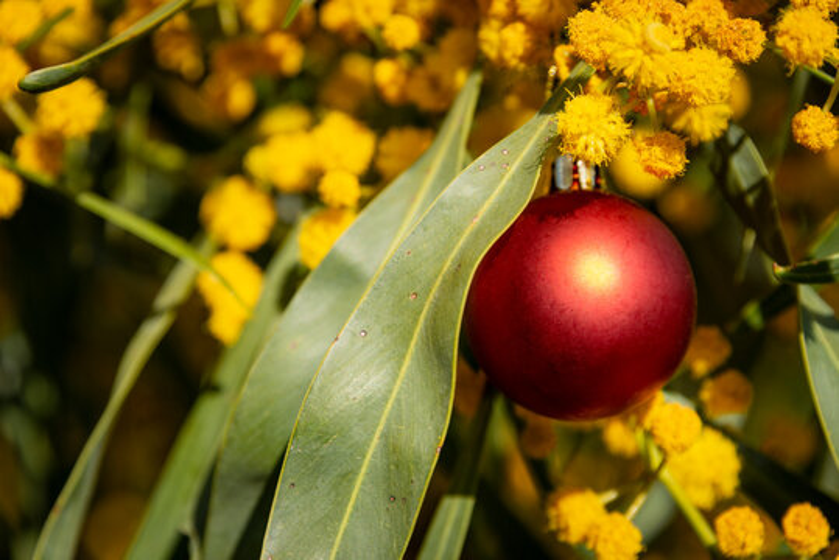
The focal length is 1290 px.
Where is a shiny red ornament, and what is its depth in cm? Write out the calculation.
Pixel: (581, 307)
Edges: (500, 389), (662, 224)
Apparent span = √((662 − 500)² + (389 − 224)²) = 231 px
Physical span ≈ 2.9 cm
Depth = focal length × physical span ÷ apparent span = 1290 × 2.9 ÷ 231 = 16.2 cm
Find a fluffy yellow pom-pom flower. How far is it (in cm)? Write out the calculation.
Pixel: (224, 299)
Edges: (224, 343), (235, 252)
Apparent span = √((235 − 224)² + (343 − 252)²) = 92 px
Physical span ≈ 1.4 cm
Depth = focal length × physical span ÷ apparent span = 1290 × 1.4 ÷ 92 = 19.6 cm
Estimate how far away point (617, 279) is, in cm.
15.8
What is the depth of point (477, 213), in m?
0.16
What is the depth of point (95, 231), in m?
0.25
